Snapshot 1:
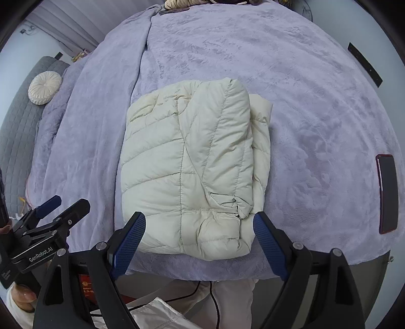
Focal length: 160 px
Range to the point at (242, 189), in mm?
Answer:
175 mm
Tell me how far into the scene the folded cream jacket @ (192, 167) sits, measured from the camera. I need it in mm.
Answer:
198 mm
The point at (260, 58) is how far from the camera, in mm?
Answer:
284 mm
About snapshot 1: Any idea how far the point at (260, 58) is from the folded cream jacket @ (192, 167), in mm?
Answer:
330 mm
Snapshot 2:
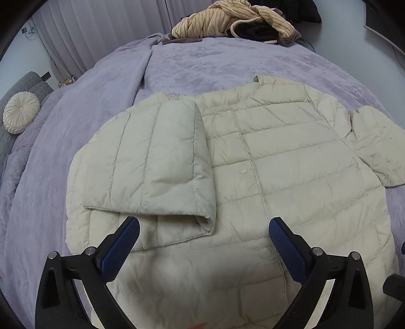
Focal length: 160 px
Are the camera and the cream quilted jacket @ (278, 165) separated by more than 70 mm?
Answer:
yes
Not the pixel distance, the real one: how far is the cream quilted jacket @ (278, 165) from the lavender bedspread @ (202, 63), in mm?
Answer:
378 mm
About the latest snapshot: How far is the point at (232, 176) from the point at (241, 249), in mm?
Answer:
71 mm
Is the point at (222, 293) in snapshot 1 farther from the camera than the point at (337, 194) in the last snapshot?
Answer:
yes
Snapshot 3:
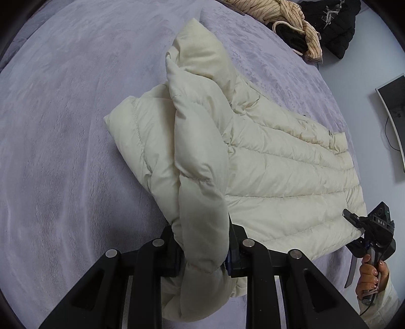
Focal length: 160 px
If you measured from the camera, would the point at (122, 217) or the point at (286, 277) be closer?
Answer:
the point at (286, 277)
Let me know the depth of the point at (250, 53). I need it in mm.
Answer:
285 mm
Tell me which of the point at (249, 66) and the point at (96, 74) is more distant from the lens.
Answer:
the point at (249, 66)
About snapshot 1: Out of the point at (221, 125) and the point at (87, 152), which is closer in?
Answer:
the point at (221, 125)
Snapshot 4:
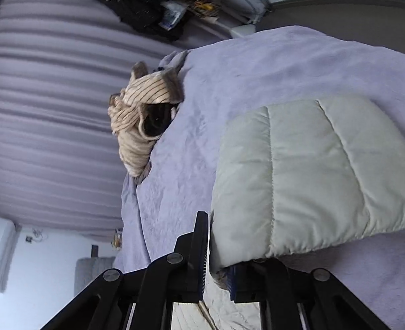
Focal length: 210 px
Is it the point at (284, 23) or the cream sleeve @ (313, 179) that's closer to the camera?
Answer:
the cream sleeve @ (313, 179)
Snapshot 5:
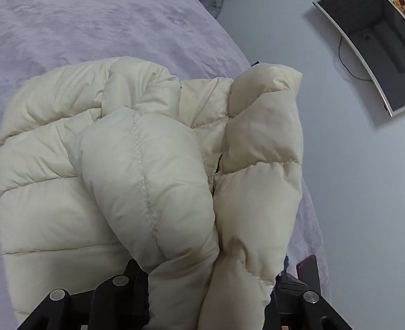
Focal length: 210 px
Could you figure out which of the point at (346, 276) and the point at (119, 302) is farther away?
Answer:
the point at (346, 276)
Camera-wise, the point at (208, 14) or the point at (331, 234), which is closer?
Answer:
the point at (208, 14)
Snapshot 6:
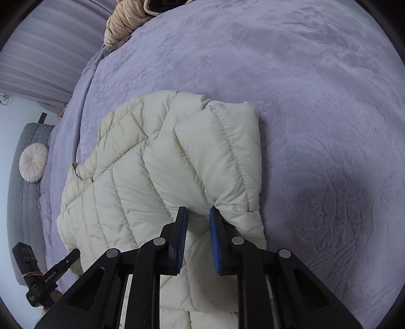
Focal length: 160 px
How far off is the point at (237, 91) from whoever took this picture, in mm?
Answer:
110 mm
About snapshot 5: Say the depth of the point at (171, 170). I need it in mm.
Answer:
84 mm
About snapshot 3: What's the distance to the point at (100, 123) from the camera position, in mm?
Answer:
128 mm
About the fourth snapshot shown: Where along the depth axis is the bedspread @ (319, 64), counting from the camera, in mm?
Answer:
180 mm
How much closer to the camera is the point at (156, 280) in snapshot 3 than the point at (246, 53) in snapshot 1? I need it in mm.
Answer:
245 mm
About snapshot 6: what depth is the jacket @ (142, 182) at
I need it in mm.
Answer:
129 mm
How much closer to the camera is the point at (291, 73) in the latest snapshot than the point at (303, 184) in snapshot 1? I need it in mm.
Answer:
121 mm
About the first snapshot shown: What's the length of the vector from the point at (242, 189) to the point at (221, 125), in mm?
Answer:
79 mm
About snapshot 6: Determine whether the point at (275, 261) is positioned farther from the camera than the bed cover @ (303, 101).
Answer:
no
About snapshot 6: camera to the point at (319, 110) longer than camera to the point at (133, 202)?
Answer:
no
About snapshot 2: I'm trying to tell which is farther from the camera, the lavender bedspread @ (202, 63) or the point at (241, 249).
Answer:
the lavender bedspread @ (202, 63)
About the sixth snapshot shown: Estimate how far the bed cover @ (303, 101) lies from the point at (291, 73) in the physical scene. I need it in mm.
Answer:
29 mm
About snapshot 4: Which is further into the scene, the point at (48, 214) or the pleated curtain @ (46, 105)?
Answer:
the point at (48, 214)
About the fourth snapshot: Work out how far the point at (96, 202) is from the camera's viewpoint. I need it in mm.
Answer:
1905 mm
